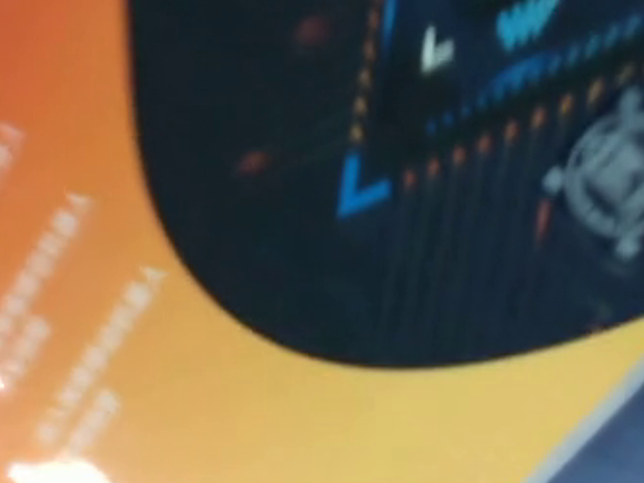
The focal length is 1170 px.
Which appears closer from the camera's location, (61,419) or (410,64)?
(410,64)

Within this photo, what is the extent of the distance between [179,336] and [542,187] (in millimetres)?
54

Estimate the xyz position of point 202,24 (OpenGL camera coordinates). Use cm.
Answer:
(-1.6, 2.8, -15.6)

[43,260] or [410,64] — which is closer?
[410,64]

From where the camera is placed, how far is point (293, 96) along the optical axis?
0.15m

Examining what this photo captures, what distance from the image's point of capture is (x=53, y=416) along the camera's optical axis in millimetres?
174

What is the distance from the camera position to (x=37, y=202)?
0.561 feet

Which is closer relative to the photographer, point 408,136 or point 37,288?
point 408,136

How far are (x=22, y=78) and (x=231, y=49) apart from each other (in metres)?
0.04

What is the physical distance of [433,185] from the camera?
145 millimetres

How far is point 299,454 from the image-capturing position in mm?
157

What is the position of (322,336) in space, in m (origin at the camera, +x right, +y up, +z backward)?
(0.000, -0.012, -0.153)

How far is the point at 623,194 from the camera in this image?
137 mm

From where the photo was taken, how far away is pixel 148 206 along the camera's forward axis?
6.39 inches

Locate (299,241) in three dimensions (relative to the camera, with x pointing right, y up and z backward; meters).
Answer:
(-0.003, 0.000, -0.153)

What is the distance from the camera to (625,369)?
139 millimetres

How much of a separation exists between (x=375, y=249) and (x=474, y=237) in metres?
0.01

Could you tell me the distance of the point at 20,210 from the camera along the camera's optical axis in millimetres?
173

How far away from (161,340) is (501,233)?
0.166 feet

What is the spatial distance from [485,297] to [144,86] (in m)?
0.06
